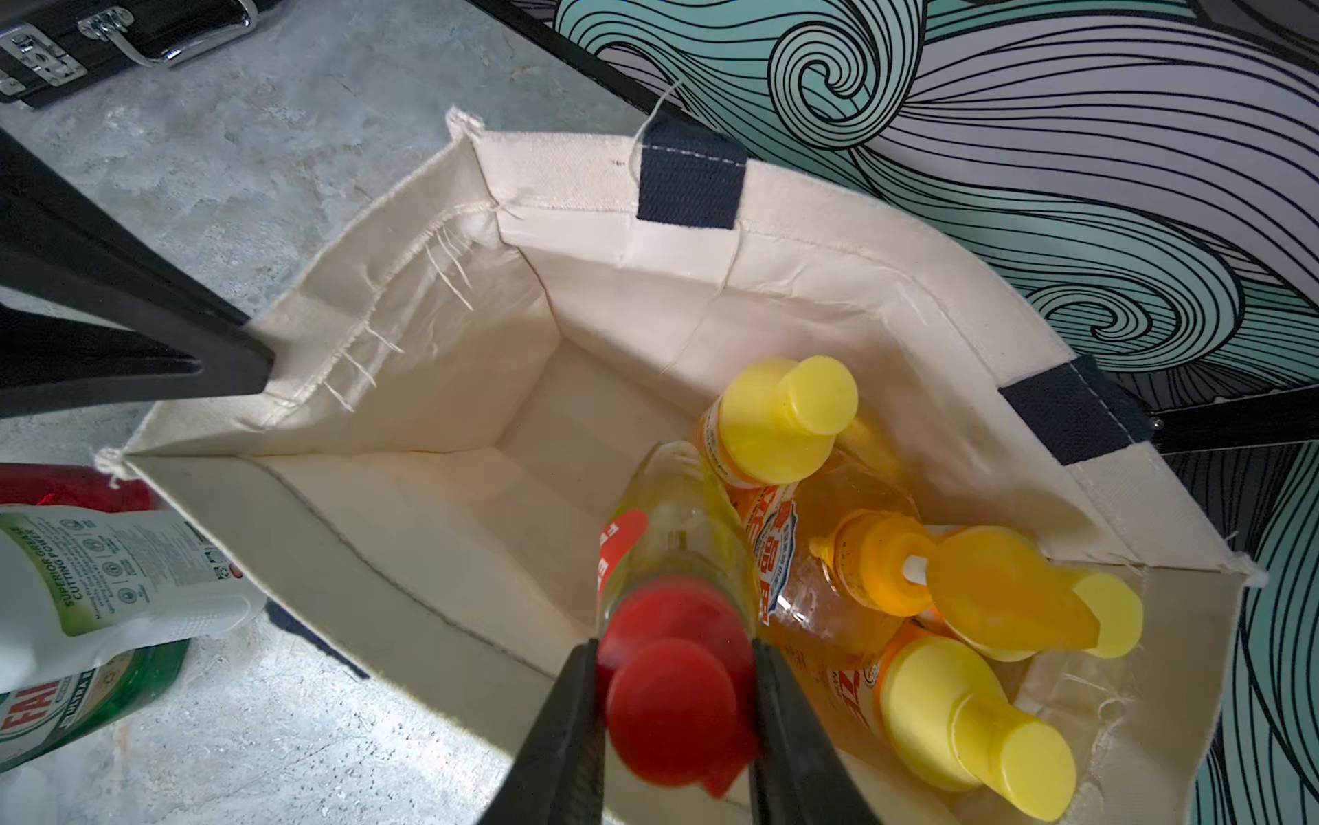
Prompt: Distance of the white bottle at (126, 594) from the lens? In centimeters, please.
Response: About 24.8 cm from the camera.

Prompt: For my lab report, what is the width of the red cap at (675, 663)? In centimeters, please.
Response: It's about 2.7 cm across.

Prompt: From this vantage point, how far off is the red cap at (675, 663)? In centimeters, please.
Response: The red cap at (675, 663) sits about 7.7 cm away.

Prompt: Between the white bottle at (126, 594) and the red cap at (675, 663), how far is it? In centimeters, please.
Response: Around 34.4 cm.

